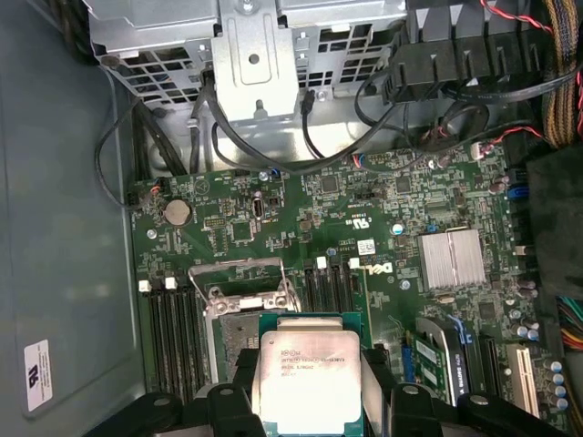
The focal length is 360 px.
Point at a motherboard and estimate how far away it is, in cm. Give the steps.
Location: (410, 249)
Opposite edges: (138, 298), (533, 288)
Span in pixels = sqrt((533 - 138)^2 + (298 - 288)^2) = 395 px
Physical span: about 30.4 cm
Distance = focal length * physical span / span in pixels = 360 * 30.4 / 395 = 27.7 cm
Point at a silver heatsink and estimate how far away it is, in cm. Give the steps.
Location: (452, 261)
Opposite edges: (422, 263), (481, 255)
Span in pixels = sqrt((481 - 422)^2 + (263 - 255)^2) = 60 px
Physical span: about 4.5 cm
Distance = focal length * physical span / span in pixels = 360 * 4.5 / 60 = 27.0 cm
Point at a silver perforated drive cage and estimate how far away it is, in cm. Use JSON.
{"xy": [268, 49], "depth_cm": 21.3}
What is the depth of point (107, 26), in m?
0.22
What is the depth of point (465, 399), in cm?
10.6
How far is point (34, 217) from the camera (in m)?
0.18
